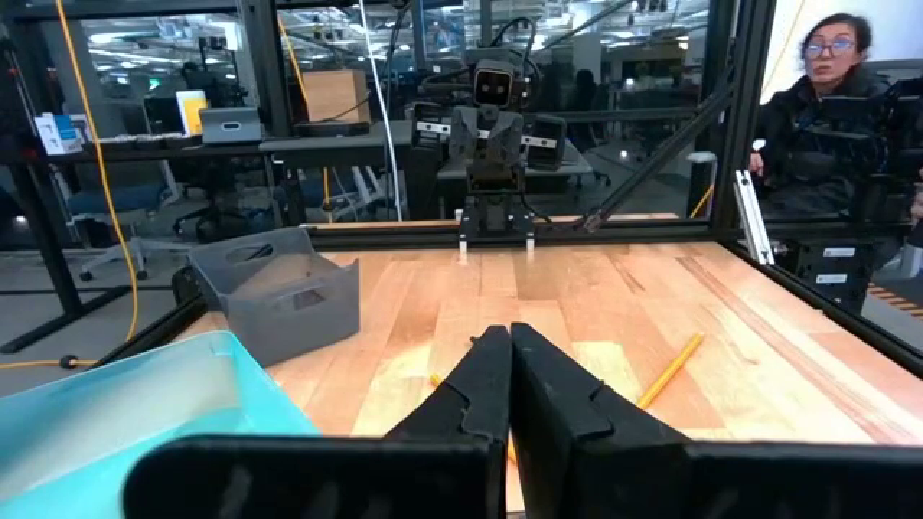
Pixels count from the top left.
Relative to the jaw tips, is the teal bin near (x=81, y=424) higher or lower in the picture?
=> lower
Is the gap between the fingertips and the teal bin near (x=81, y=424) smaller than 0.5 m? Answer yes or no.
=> yes
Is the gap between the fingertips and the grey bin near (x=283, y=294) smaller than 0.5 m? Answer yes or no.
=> yes
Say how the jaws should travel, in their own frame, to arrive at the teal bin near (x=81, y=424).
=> 0.292 m left, 0.170 m down, 0.180 m forward
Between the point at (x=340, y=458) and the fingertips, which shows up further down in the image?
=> the point at (x=340, y=458)
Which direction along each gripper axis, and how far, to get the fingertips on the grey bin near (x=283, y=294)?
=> 0.181 m left, 0.119 m down, 0.302 m forward
